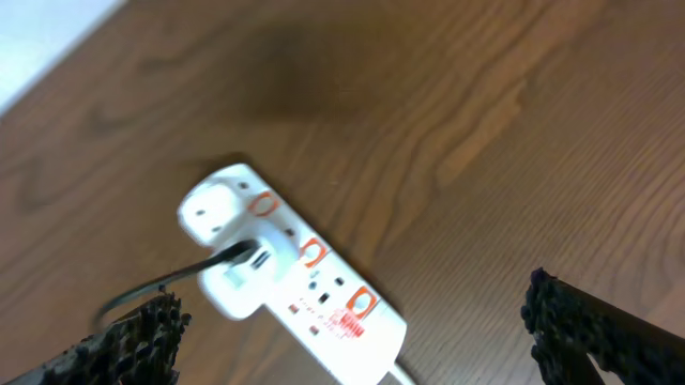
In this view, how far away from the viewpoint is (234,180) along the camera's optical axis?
0.953 feet

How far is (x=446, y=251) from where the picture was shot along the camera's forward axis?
0.959 ft

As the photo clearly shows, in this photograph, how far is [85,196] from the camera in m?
0.321

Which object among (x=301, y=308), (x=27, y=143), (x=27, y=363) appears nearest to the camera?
(x=301, y=308)

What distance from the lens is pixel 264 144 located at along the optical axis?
0.316 meters

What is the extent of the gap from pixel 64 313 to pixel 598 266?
1.512 feet

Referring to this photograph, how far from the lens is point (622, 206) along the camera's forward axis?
28.8 centimetres

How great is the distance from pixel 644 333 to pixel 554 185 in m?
0.269

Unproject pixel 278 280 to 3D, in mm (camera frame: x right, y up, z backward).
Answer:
(-43, -64, -249)

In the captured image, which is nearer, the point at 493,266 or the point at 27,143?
the point at 493,266

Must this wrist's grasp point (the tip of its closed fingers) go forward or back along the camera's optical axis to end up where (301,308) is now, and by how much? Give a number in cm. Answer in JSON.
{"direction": "forward", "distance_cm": 17.4}

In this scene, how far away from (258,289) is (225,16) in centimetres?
26.4

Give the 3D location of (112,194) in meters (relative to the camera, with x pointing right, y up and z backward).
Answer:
(-0.210, -0.003, -0.319)

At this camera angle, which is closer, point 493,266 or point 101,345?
point 101,345

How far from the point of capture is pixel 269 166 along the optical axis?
31.3cm

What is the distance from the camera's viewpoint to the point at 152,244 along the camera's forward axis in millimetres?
310

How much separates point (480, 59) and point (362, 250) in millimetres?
203

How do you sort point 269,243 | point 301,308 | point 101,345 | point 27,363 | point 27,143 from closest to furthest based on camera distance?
point 101,345 < point 269,243 < point 301,308 < point 27,363 < point 27,143

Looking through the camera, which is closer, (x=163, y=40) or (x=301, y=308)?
(x=301, y=308)

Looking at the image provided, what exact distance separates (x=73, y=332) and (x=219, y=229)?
6.71 inches

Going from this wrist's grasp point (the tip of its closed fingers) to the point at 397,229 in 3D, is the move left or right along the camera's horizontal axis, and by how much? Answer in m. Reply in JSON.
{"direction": "right", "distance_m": 0.050}

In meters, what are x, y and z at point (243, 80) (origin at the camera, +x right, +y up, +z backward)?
(-0.090, 0.104, -0.327)

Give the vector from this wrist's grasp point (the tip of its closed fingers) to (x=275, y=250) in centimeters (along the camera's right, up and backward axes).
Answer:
(-4.4, -0.7, -14.8)

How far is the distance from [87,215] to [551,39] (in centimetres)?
45.6

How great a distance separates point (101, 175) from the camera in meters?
0.323

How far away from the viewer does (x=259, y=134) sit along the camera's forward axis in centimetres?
31.8

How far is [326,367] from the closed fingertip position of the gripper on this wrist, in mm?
198
